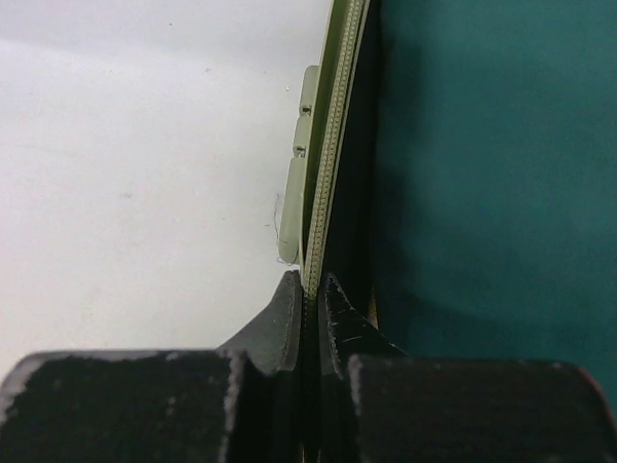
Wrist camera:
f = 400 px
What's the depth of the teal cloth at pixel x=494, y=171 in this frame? About 16.1 cm
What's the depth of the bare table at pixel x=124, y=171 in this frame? About 22.3 cm
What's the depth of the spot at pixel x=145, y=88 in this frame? About 22.8 cm
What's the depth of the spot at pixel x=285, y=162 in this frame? About 23.7 cm
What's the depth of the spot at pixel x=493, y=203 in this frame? About 16.0 cm
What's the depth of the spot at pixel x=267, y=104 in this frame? About 23.9 cm
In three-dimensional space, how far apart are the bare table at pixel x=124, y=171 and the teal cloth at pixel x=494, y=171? About 18.8 cm
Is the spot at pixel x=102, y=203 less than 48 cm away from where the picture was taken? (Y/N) Y
